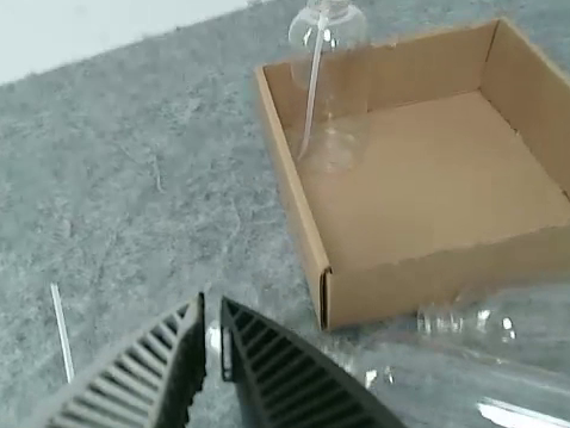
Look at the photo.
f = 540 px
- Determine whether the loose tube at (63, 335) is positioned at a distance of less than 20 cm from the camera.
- no
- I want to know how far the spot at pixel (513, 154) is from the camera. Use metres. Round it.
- Estimated at 0.37 m.
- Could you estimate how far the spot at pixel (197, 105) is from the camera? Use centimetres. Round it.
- About 44 cm.
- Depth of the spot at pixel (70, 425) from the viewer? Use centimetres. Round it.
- I'd estimate 8 cm.
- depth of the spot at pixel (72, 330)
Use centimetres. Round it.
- Roughly 31 cm from the viewpoint.
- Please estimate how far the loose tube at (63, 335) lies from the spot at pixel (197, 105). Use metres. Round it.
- My estimate is 0.22 m.
